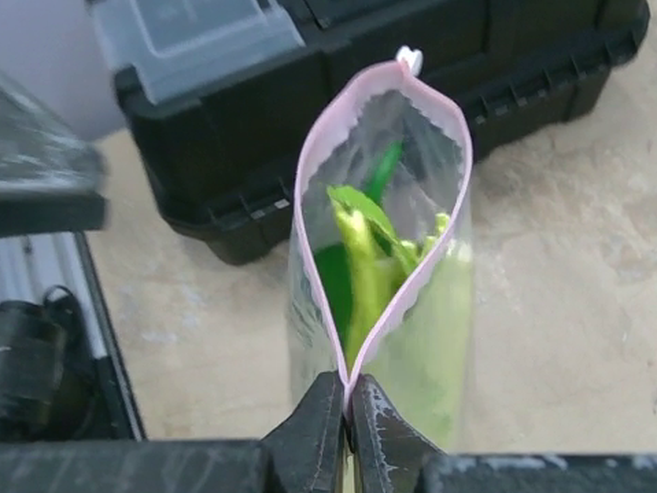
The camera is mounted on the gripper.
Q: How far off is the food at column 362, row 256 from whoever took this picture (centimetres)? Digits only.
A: 16.8
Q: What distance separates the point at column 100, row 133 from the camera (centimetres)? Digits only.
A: 65.5
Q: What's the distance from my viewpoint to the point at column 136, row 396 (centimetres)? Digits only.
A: 50.4
